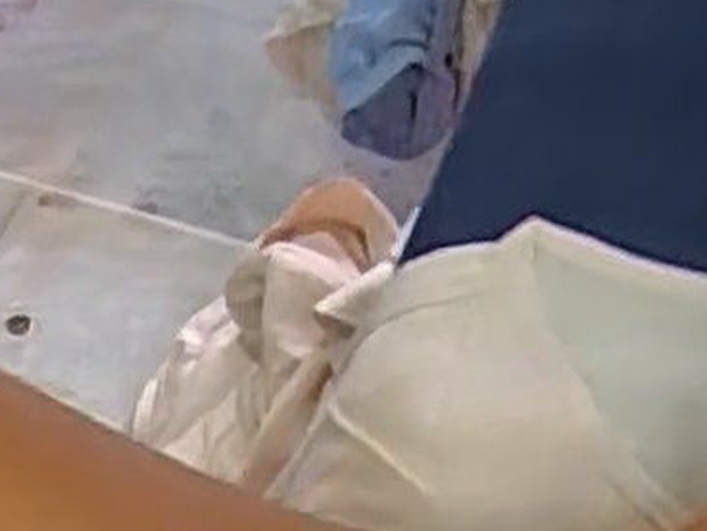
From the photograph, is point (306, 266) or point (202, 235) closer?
point (306, 266)

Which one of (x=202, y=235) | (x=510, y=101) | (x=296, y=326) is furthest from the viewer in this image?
(x=202, y=235)

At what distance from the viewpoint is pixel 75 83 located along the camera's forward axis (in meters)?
1.71

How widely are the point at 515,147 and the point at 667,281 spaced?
0.296ft

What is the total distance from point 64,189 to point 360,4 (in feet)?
1.44

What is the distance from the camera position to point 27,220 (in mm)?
1482

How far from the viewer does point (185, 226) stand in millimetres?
1513

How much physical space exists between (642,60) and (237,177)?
3.433ft

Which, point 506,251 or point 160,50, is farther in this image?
point 160,50

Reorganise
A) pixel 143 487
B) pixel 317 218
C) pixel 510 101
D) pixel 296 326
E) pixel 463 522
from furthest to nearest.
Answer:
pixel 317 218 > pixel 296 326 > pixel 510 101 > pixel 463 522 > pixel 143 487

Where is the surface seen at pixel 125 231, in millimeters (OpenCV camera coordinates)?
(-226, -34, 1510)

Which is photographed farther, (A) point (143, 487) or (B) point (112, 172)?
(B) point (112, 172)

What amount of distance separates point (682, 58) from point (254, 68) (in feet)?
3.52

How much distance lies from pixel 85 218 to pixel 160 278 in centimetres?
9.6

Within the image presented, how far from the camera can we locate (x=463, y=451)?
1.289 ft

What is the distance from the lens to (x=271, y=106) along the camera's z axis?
1.49 metres

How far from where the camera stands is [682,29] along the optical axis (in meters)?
0.48

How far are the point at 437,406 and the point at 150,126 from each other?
125.8 cm

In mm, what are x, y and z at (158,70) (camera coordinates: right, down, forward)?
(-211, -212, 1642)

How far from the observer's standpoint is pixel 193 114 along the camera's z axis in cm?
156.8

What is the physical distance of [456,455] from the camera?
1.290ft

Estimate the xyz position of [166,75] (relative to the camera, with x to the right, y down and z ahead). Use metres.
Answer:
(-0.202, -0.204, 1.630)

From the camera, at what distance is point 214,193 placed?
1524 mm
